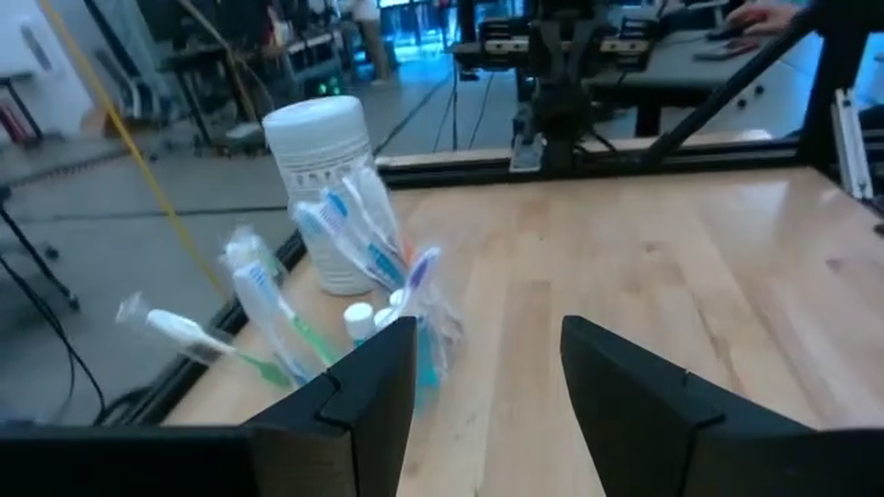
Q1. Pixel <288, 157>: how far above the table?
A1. about 6.8 in

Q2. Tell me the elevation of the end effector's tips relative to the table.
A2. about 9.0 in

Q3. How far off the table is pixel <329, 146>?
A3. about 7.0 in

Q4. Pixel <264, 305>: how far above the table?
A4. about 5.2 in

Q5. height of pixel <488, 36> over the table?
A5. about 9.6 in

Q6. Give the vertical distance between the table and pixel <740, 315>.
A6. about 0.0 in

